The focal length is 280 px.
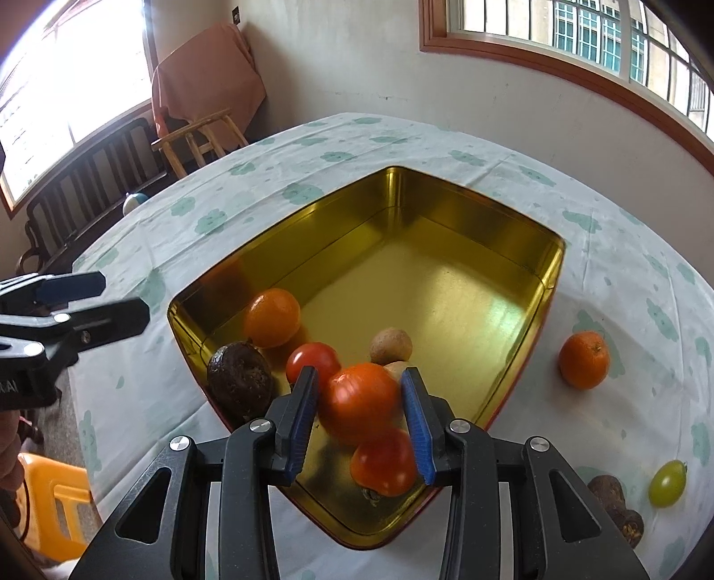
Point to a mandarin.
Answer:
(359, 401)

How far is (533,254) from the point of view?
7.59 inches

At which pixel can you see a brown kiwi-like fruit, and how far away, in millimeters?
[390, 345], 152 millimeters

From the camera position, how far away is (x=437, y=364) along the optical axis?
163mm

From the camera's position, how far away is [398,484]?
0.10 meters

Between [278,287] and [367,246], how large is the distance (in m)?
0.08

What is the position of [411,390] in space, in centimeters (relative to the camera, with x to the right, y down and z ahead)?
(2.0, 3.2, 9.7)

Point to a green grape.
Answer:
(667, 483)

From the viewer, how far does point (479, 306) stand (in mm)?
189

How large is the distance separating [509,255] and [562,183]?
0.950ft

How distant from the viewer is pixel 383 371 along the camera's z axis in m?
0.10

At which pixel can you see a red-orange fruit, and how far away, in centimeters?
[383,457], 10.7 centimeters

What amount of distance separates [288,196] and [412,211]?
151 mm

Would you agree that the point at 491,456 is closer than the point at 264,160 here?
Yes

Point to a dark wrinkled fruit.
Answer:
[238, 379]

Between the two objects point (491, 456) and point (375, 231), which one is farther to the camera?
point (375, 231)

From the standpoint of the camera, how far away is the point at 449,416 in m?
0.09

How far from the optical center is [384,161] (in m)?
0.36

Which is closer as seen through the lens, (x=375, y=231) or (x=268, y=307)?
(x=268, y=307)

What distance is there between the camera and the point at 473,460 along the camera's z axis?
0.198 feet

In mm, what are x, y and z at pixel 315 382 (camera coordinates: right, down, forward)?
(-17, 33, 108)

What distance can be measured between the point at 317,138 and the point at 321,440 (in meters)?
0.52

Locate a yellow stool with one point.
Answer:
(53, 504)
